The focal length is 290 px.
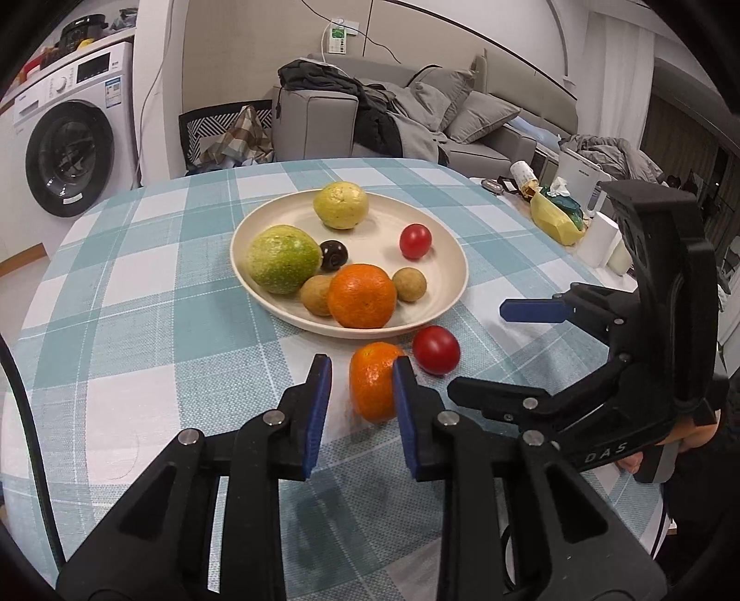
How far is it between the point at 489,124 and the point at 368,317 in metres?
1.603

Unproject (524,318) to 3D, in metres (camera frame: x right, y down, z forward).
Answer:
(0.131, 0.024, 0.201)

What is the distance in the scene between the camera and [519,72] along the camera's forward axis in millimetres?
1569

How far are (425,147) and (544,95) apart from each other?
2.092 meters

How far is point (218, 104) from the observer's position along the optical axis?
116.9 cm

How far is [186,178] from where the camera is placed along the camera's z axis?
357 millimetres

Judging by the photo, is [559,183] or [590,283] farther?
[559,183]

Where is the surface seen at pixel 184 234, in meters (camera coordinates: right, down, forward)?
(-0.186, -0.057, 0.252)

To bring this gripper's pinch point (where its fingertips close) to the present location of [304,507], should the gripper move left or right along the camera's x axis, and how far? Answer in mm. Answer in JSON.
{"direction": "left", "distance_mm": 28}

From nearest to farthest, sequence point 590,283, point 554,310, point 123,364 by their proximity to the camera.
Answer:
point 123,364
point 554,310
point 590,283

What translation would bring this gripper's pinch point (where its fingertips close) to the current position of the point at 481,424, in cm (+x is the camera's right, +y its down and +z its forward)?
(7.4, 4.9, 2.0)

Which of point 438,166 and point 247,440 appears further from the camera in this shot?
point 438,166

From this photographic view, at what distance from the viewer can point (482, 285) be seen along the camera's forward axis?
0.837ft

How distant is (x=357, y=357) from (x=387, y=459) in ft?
0.194

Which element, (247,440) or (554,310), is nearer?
(247,440)

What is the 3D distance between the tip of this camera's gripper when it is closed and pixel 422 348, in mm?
50

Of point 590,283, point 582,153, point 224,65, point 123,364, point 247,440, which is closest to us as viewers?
point 247,440

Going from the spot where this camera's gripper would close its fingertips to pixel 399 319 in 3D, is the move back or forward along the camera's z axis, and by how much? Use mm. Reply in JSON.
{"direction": "forward", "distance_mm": 72}

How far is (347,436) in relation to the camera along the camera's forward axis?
13.9 cm

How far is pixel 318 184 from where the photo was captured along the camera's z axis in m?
0.373

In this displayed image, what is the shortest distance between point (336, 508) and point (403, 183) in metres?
0.421

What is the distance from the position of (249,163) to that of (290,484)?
4.654 feet

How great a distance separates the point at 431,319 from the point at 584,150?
8.232 ft

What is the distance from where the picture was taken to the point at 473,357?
19.1cm

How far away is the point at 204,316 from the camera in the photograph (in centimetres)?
18.3

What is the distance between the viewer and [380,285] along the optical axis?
158 millimetres

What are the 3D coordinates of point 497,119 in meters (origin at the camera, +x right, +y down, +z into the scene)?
(0.750, -0.942, 1.242)
